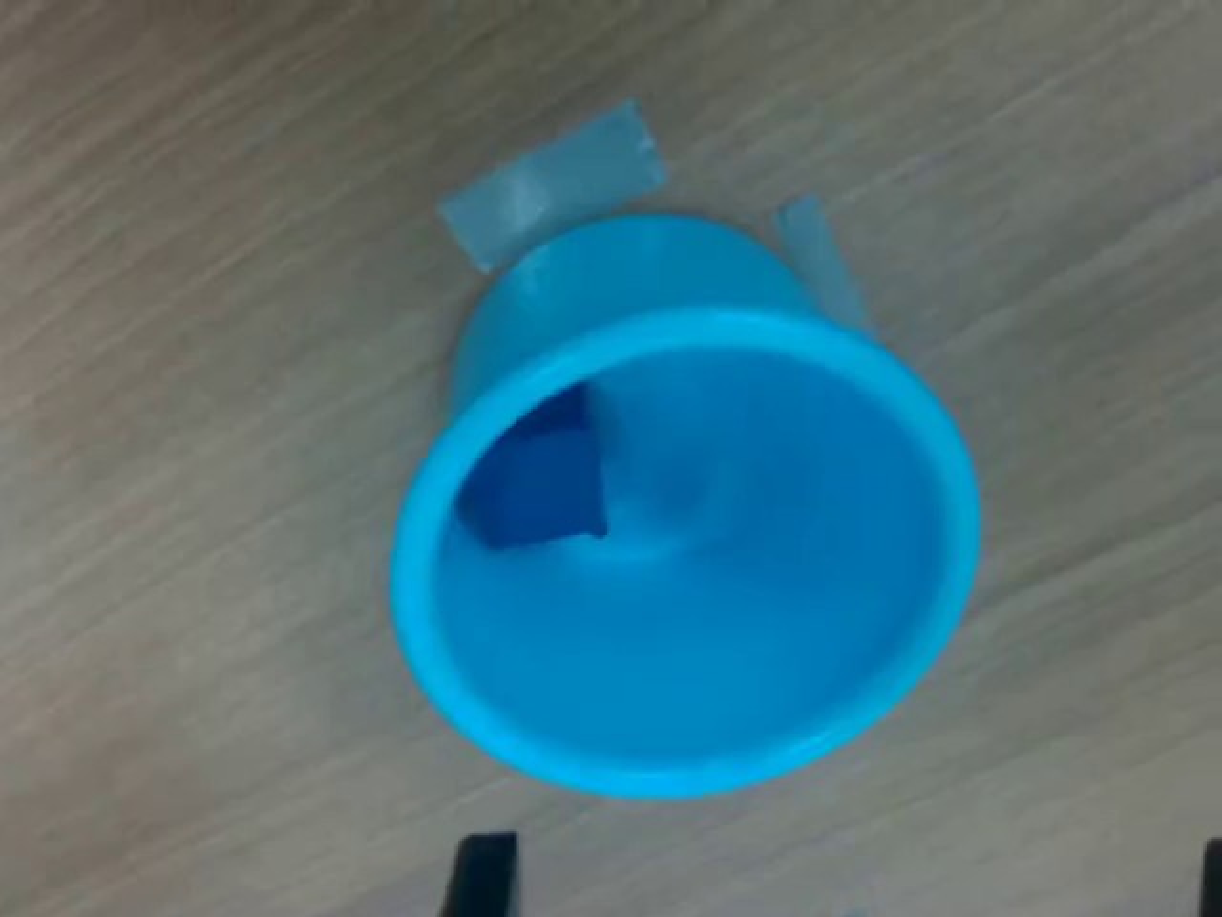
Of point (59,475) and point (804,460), point (804,460) is higher.
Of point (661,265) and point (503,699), point (661,265) is lower.
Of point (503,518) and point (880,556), point (503,518) is lower.
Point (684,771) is 7 cm above the work surface.
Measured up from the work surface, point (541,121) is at 0 cm.
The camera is 23 cm above the work surface.
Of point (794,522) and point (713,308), point (794,522) is lower.
